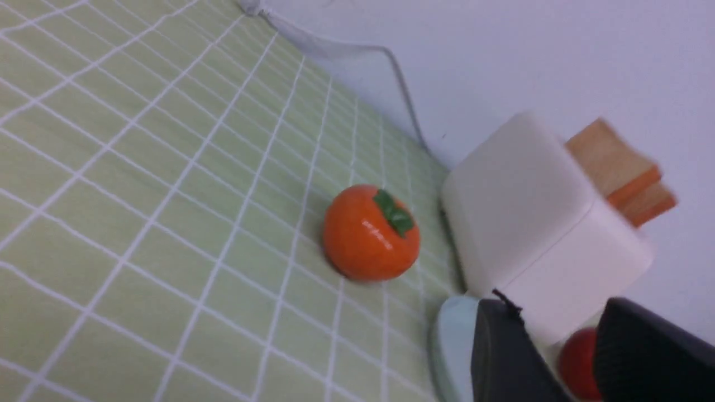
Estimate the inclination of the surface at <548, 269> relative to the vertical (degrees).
3
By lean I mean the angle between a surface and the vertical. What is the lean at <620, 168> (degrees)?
8
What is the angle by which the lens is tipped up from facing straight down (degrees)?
67
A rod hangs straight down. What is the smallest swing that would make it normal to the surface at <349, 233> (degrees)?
82
